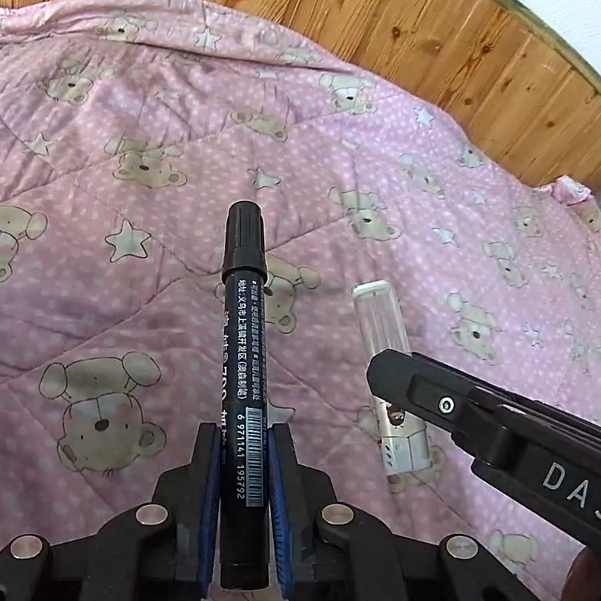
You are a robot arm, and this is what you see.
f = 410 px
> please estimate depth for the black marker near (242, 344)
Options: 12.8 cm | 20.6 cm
12.8 cm
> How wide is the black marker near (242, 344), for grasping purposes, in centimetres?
1.3 cm
